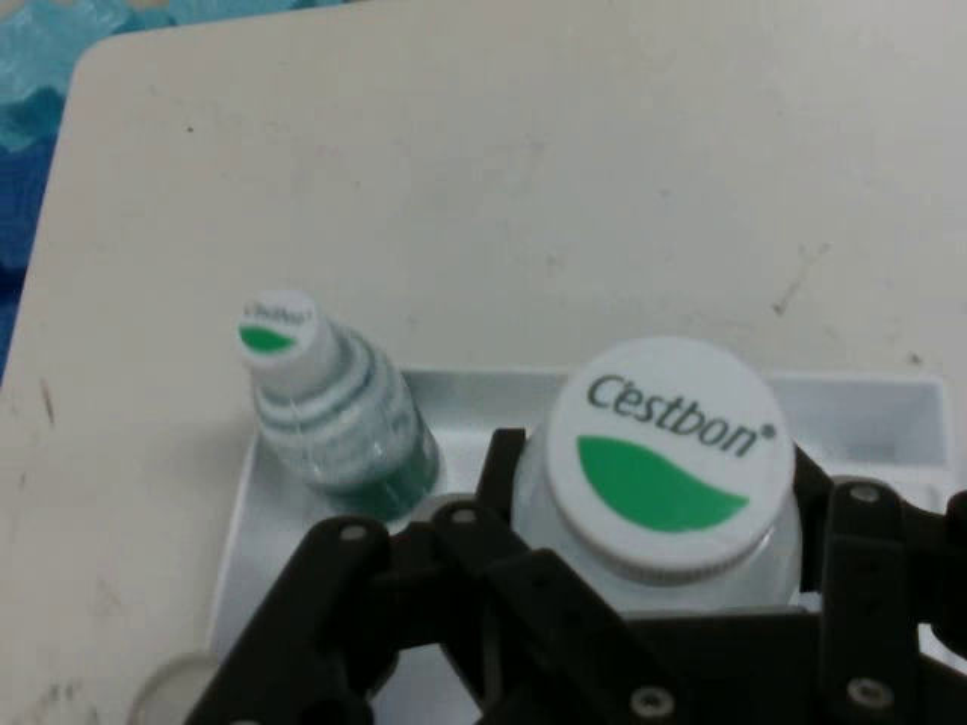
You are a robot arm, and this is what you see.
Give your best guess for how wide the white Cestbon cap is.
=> 40mm
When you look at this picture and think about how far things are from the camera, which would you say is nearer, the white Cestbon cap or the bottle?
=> the white Cestbon cap
